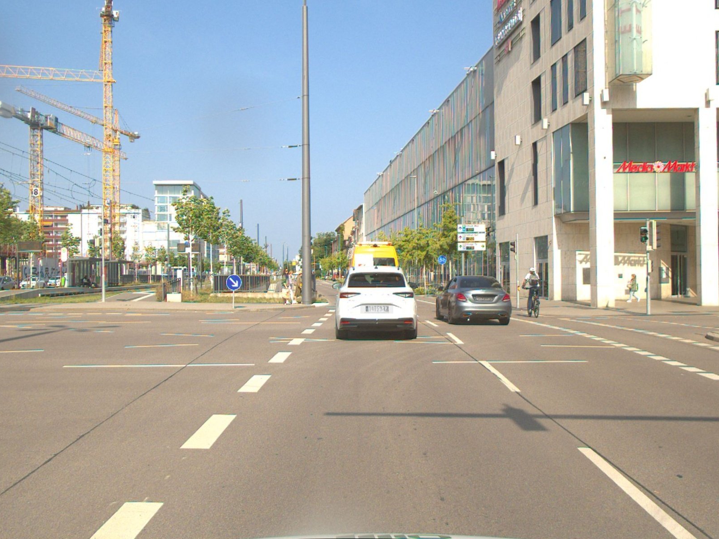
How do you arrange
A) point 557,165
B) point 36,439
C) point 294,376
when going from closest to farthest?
point 36,439
point 294,376
point 557,165

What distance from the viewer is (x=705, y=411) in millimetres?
8129

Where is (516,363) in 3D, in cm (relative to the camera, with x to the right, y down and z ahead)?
(255, 146, 1180)

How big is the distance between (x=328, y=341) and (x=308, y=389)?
6128 millimetres

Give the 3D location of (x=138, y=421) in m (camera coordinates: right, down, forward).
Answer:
(-2.22, 1.46, 7.27)

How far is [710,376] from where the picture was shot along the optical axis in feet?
34.9

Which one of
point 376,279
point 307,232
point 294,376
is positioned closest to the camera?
point 294,376

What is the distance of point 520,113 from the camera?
153 feet

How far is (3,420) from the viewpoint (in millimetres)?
7297

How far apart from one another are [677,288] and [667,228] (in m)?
3.56

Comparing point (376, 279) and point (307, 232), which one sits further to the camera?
point (307, 232)

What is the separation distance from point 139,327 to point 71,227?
54.0 metres

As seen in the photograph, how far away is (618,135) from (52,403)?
35.6m

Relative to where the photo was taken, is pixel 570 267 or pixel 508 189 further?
pixel 508 189

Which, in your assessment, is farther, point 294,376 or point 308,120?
point 308,120

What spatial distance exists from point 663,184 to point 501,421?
1379 inches

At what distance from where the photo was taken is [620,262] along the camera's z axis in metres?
41.3

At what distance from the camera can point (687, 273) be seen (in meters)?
44.3

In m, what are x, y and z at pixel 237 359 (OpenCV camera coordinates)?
(-2.08, 1.46, 12.36)

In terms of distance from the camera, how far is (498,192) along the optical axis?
51.9 metres

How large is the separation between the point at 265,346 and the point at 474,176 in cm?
4693

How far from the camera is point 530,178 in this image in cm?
4492

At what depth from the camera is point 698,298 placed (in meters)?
35.7
